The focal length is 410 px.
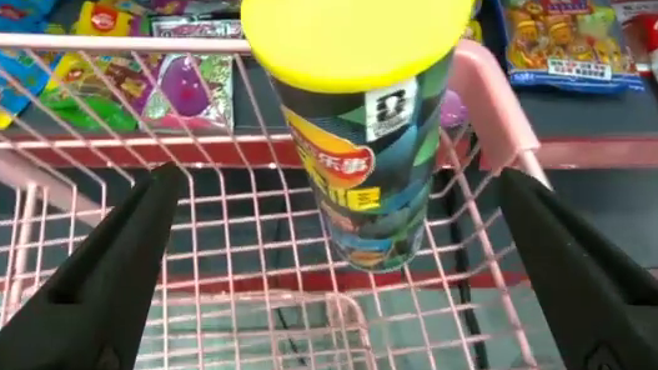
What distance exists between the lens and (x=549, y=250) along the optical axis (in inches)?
3.95

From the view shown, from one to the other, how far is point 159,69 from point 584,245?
472 millimetres

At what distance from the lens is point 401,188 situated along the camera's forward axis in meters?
0.175

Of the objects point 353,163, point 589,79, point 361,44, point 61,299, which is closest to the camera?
point 61,299

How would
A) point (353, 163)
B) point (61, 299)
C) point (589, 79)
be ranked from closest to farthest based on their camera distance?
point (61, 299), point (353, 163), point (589, 79)

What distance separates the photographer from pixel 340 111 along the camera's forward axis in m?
0.126

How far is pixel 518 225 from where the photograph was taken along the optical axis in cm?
11.6

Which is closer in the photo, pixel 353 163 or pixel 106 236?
pixel 106 236

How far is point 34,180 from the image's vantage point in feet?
1.087

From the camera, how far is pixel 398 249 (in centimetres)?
23.9

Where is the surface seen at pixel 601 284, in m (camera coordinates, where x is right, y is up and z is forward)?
(0.056, -0.020, 0.084)

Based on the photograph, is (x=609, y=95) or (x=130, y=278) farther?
(x=609, y=95)

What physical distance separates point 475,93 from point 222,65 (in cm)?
31.5

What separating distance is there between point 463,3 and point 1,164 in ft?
1.142

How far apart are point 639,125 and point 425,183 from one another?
0.439 m

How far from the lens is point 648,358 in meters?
0.071

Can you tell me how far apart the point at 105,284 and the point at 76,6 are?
578 millimetres

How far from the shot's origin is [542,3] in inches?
20.80

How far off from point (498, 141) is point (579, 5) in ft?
1.455

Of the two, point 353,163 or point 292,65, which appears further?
point 353,163

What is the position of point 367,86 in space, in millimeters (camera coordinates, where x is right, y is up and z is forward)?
(11, 27, 116)

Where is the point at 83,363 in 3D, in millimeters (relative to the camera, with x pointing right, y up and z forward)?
(-44, -32, 69)

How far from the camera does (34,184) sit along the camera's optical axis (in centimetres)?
33.3
